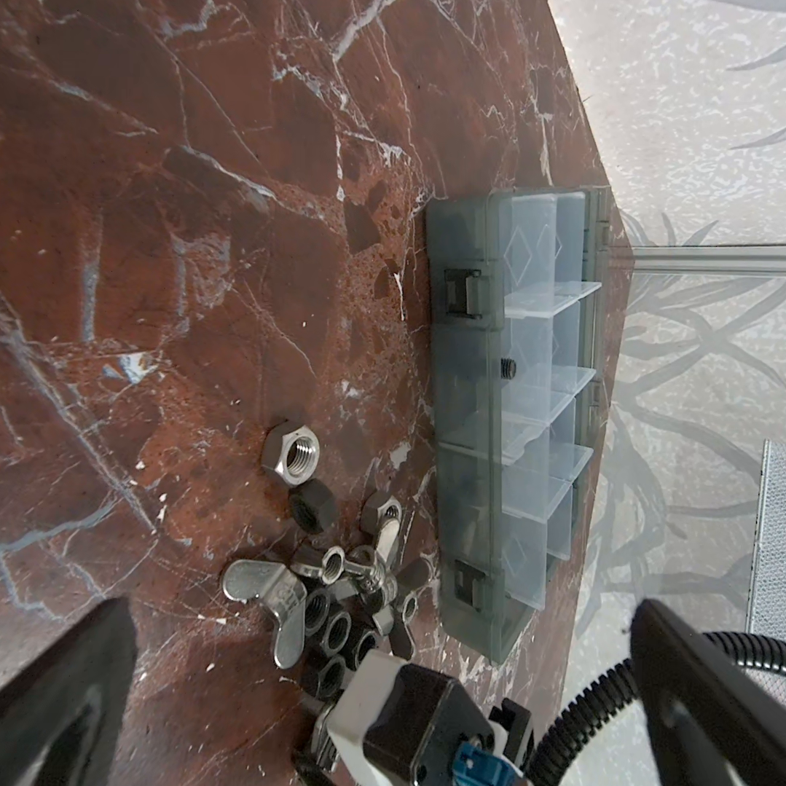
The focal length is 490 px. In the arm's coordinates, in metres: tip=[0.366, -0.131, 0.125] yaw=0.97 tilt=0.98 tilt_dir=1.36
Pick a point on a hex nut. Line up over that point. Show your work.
Hex nut: pixel (290, 446)
Where the gripper would land: (98, 486)
Gap right in the image ~ 0.071 m
Gap up in the image ~ -0.005 m (measured parallel to the ground, though from here the point appears above the landing spot)
Image right, in the arm's axes = (cos(yaw), sin(yaw)) = (cos(0.97), sin(0.97)) = (0.565, 0.825)
Image up, in the arm's axes = (-sin(yaw), cos(yaw)) = (-0.825, 0.565)
Move = gap right * image right + gap up * image up = 0.071 * (0.565, 0.825) + (-0.005) * (-0.825, 0.565) = (0.044, 0.056) m
Target = tip + move = (0.366, -0.131) + (0.044, 0.056) = (0.410, -0.075) m
Length of the move = sqrt(0.044**2 + 0.056**2) = 0.071 m
Lined up to begin with (within 0.02 m)? 0.071 >= 0.02, so no
